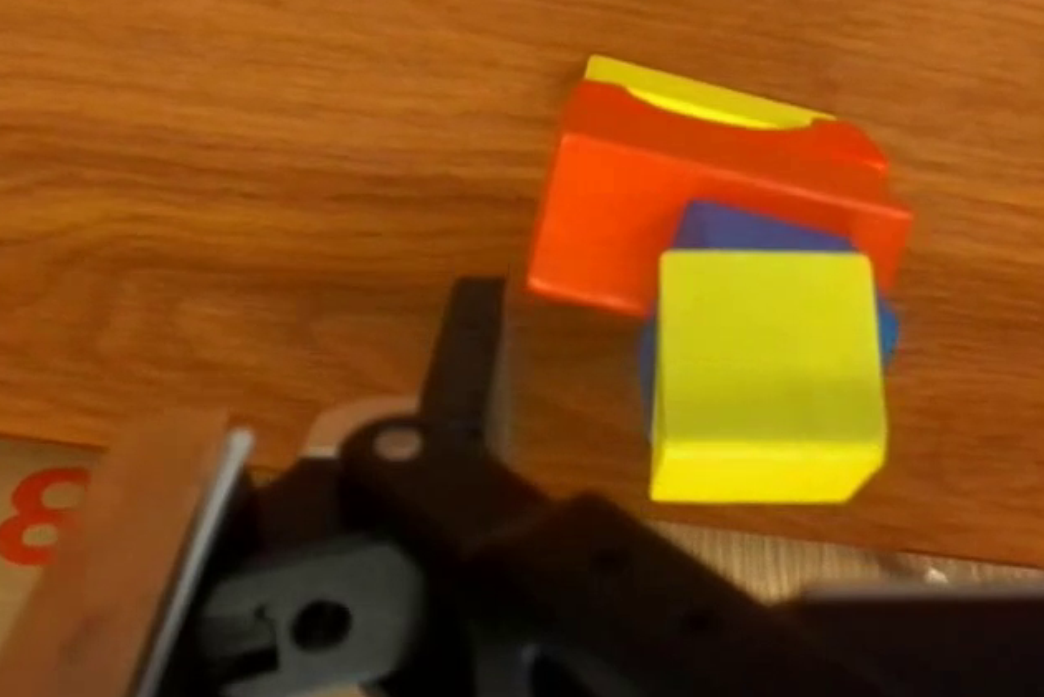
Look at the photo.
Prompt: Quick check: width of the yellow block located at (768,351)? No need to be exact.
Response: 34 mm.

